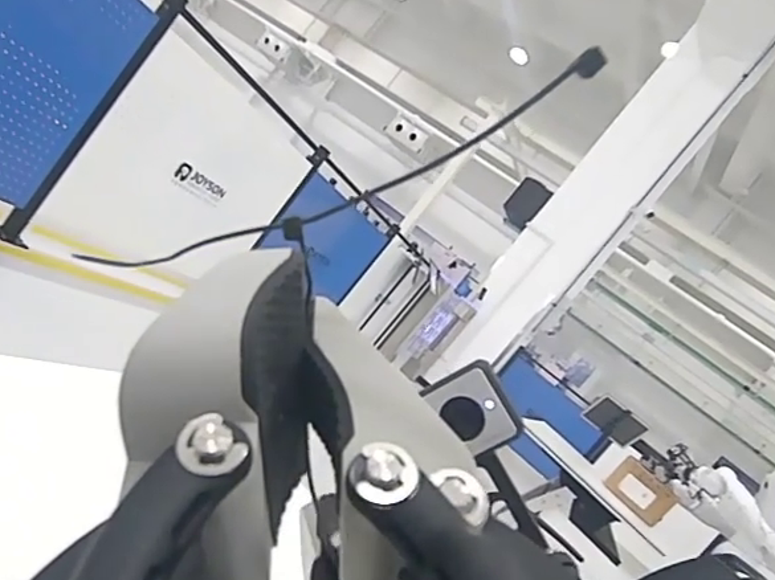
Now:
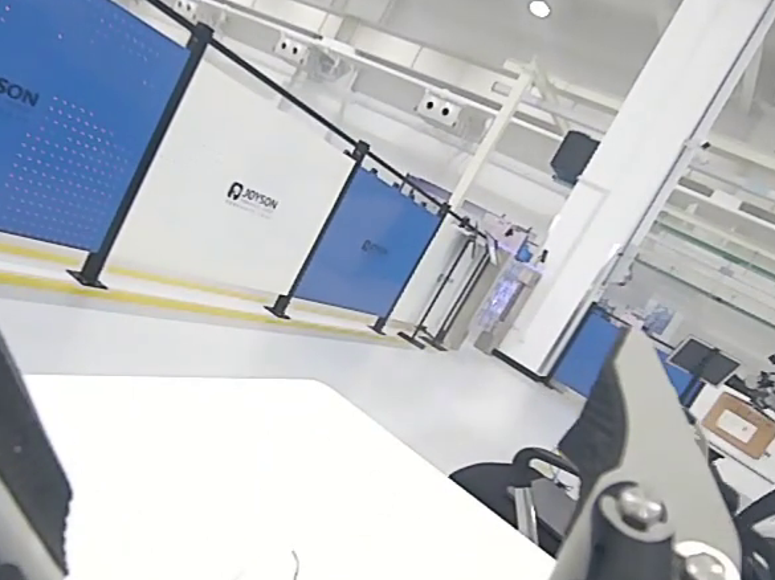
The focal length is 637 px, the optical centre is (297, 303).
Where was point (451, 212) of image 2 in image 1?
[400, 235]
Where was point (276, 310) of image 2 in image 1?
hidden
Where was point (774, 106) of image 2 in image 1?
[717, 190]
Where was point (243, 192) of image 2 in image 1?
[191, 175]
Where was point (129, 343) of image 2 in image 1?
[41, 312]
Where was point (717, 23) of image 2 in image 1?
[681, 101]
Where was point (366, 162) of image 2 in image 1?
[324, 169]
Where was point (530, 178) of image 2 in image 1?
[481, 215]
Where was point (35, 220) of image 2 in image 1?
out of view
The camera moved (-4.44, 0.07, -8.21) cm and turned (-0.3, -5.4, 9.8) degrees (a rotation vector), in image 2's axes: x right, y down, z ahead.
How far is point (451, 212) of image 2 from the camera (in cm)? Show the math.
Same point in image 1: (400, 235)
Lens distortion: small
Without the rotation = (400, 235) rotated by (0.3, 5.4, -9.8) degrees = (449, 208)
Parallax in y = 208 - 212 = -4 px, too small to triangulate
Estimated depth ≈ 469.8 cm
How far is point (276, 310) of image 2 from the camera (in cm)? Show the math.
Same point in image 1: hidden, so can't triangulate
Estimated depth ≈ 378.5 cm
